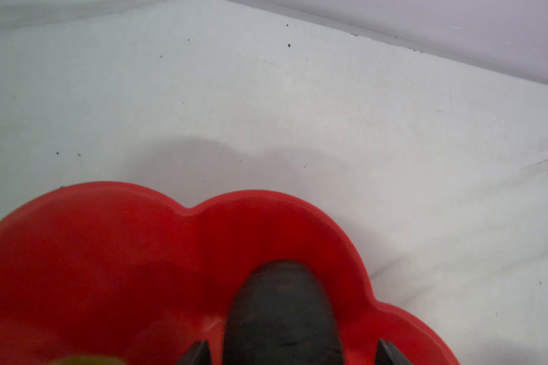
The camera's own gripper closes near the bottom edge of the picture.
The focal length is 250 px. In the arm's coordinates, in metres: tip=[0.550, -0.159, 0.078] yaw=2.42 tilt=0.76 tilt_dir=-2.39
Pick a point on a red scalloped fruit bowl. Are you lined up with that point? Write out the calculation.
Red scalloped fruit bowl: at (107, 270)
Going straight down, the gripper lands at: (294, 359)
Error right in the image ≈ -0.087 m
Error up in the image ≈ 0.032 m
Image right, in the arm's axes = (cos(yaw), sin(yaw)) = (cos(2.42), sin(2.42)) = (-0.751, 0.661)
Image up, in the arm's axes = (-sin(yaw), cos(yaw)) = (-0.661, -0.751)
Move = error right × image right + error up × image up = -0.087 × (-0.751, 0.661) + 0.032 × (-0.661, -0.751) = (0.044, -0.082) m
Goal = tip + move = (0.550, -0.159) + (0.044, -0.082) = (0.594, -0.241) m
Length of the move = √(0.044² + (-0.082)²) = 0.093 m
Lined up (within 0.02 m)? 0.093 ≥ 0.02, so no
